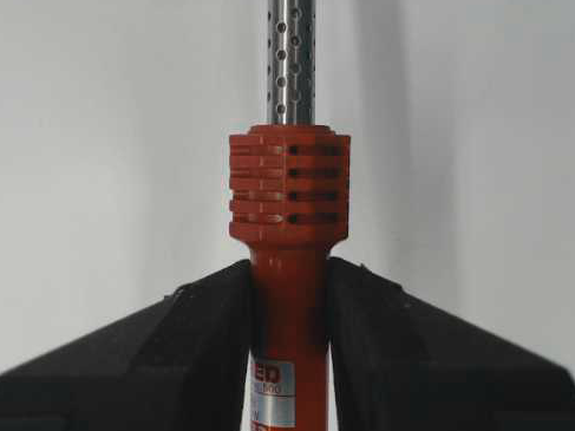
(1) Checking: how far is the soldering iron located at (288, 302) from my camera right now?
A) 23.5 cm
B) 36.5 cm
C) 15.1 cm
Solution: C) 15.1 cm
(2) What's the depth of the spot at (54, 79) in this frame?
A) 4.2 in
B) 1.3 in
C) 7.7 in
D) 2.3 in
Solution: C) 7.7 in
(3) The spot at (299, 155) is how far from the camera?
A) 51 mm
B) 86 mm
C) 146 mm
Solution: C) 146 mm
